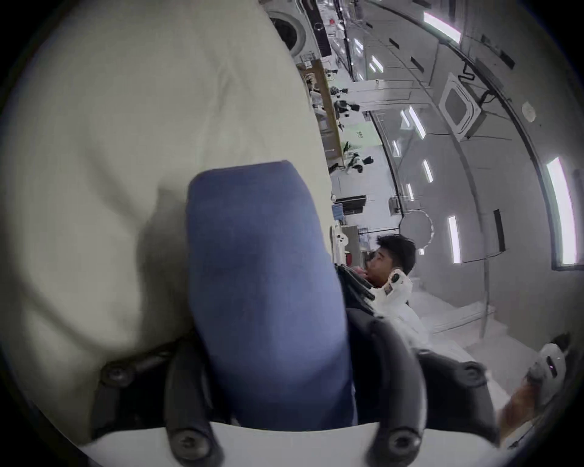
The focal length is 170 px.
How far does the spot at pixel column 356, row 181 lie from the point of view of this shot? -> 498.9 cm
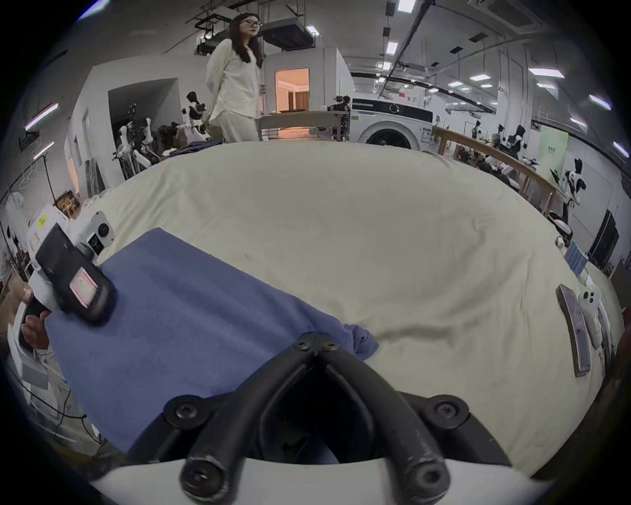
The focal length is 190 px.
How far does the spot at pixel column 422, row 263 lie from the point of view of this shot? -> 17.4 cm
